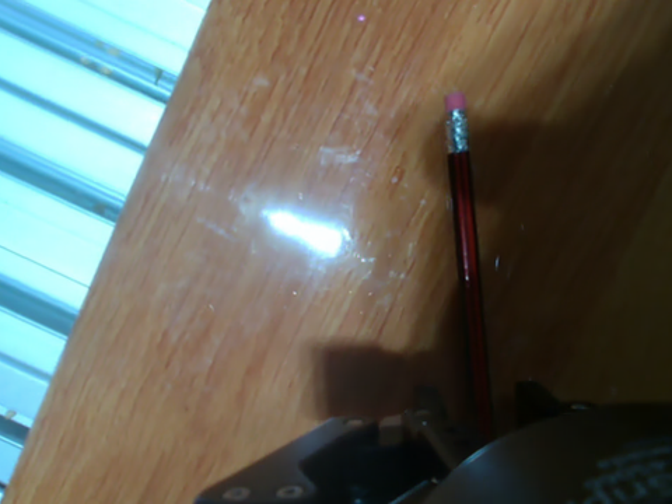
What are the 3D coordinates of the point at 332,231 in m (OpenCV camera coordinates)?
(-0.001, -0.007, 0.221)

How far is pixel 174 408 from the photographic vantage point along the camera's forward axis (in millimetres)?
231

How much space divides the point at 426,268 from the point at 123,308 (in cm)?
10.8

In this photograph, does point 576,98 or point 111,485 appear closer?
point 576,98

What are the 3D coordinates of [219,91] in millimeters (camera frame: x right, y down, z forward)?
(-40, -55, 219)

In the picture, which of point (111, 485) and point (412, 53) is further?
point (111, 485)

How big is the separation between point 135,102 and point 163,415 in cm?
11.1

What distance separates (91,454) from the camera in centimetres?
23.5

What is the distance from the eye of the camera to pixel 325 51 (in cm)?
21.5

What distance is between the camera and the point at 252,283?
22.5 centimetres

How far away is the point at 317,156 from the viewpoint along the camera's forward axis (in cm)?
21.9

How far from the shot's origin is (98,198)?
227 millimetres

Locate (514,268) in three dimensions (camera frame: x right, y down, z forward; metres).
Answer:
(0.062, 0.006, 0.219)

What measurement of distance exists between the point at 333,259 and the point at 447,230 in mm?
41

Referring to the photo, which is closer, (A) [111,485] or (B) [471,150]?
(B) [471,150]

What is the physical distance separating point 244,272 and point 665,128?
15.3 centimetres

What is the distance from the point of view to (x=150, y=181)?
22.4 centimetres

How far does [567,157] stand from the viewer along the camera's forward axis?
0.214m

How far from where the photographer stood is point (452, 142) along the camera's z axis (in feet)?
0.696

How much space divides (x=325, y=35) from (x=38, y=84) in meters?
0.101

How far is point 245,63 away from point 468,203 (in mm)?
89
